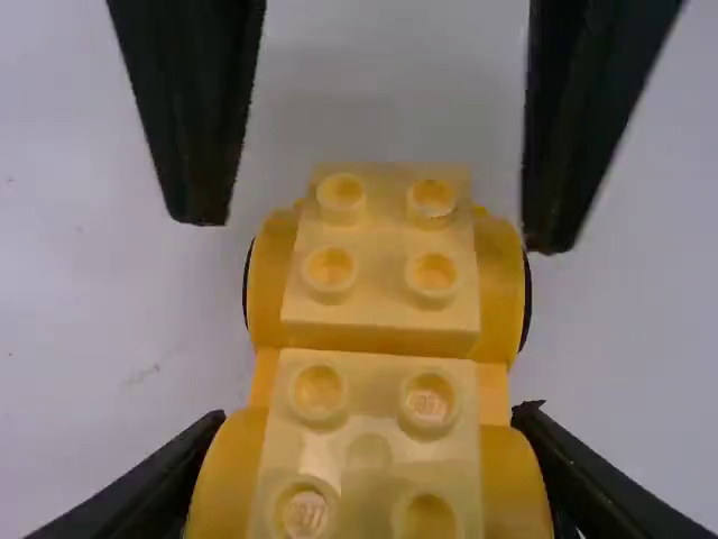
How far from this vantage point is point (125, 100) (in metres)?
0.162

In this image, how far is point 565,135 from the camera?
0.062 m

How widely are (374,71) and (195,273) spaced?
103mm

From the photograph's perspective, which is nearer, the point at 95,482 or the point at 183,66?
the point at 183,66

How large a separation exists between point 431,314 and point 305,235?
0.027 meters

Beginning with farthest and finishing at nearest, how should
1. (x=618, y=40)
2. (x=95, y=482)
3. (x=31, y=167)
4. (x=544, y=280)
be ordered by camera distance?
1. (x=31, y=167)
2. (x=544, y=280)
3. (x=95, y=482)
4. (x=618, y=40)

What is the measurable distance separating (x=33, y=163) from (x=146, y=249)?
0.060m

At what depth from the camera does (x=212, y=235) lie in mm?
131

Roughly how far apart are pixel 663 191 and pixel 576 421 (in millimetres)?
83

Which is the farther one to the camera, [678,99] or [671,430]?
[678,99]

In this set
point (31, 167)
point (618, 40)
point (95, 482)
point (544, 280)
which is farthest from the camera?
point (31, 167)

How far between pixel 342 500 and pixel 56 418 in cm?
8.4

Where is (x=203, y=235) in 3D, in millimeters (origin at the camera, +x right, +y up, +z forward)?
(-49, 12, 131)

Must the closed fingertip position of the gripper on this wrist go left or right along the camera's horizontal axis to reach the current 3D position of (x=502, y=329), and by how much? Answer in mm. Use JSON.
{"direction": "right", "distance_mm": 26}

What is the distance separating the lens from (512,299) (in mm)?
86

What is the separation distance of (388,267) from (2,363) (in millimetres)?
107

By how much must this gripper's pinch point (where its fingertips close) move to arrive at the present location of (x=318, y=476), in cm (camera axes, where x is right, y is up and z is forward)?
(-0.8, 0.6, -3.3)

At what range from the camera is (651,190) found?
13.7 centimetres

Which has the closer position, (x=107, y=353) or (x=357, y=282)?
(x=357, y=282)

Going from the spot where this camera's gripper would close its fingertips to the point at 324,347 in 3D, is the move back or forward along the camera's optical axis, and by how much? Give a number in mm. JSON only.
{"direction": "back", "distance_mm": 20}

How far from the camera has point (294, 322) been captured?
7.2cm

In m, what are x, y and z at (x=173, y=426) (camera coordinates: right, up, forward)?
(-0.046, -0.036, 0.103)

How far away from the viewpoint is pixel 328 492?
6.1cm

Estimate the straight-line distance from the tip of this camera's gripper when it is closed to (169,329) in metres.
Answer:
0.060

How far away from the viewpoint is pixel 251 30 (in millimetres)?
86

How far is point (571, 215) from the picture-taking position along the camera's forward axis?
6.5cm

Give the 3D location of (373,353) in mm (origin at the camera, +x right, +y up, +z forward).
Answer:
(1, -13, 74)
